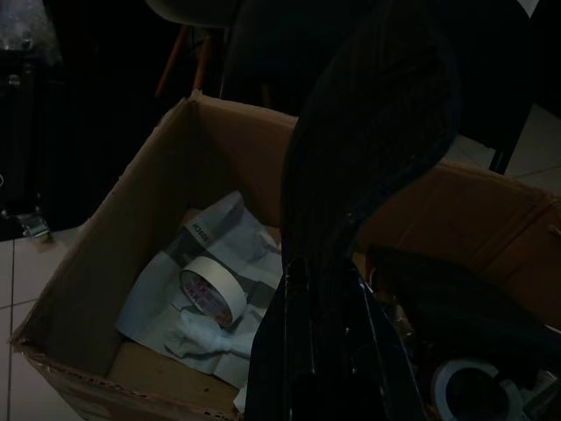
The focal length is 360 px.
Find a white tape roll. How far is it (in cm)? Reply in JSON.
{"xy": [209, 284], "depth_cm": 36.8}
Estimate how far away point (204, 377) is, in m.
0.344
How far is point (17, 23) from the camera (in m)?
1.161
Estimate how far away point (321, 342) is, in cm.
7.2
